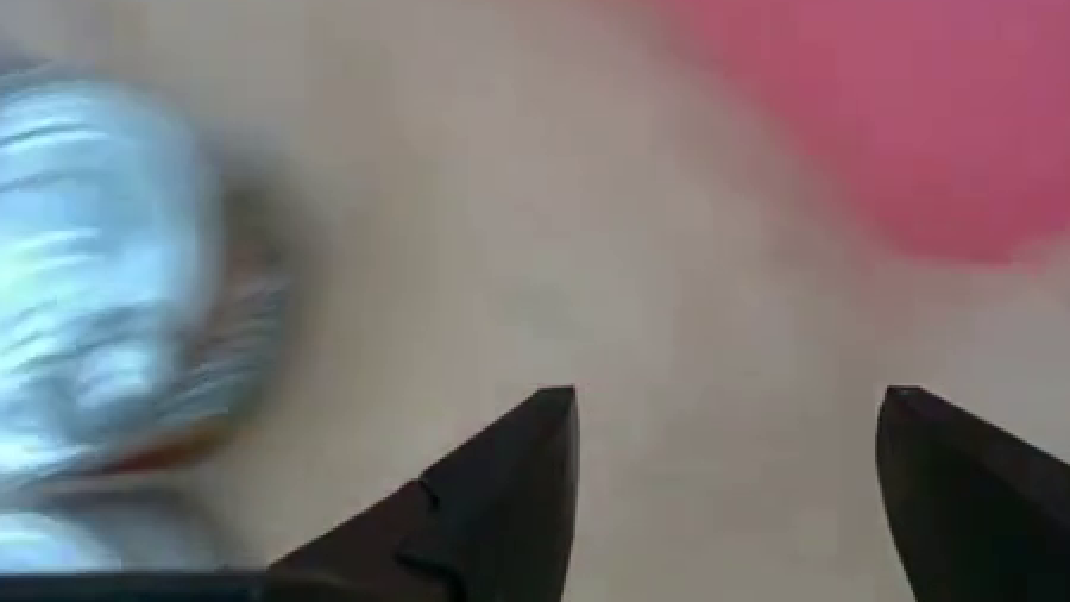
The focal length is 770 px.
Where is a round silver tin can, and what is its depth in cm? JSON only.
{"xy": [89, 279], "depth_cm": 15.2}
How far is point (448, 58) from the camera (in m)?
0.184
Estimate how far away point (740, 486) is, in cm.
15.1
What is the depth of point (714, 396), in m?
0.155
